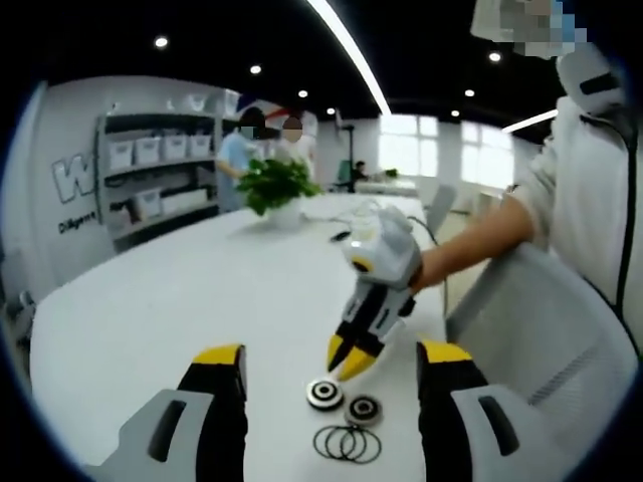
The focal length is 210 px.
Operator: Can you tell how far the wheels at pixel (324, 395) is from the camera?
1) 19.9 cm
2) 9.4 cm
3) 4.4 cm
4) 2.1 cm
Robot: 1)
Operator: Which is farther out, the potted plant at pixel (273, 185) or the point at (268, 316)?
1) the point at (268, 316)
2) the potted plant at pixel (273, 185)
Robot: 2)
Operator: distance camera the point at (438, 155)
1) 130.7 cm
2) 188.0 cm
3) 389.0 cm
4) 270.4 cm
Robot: 3)
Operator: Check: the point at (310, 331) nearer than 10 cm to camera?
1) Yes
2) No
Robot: 2)
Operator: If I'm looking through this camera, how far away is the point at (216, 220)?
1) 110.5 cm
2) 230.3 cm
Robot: 1)
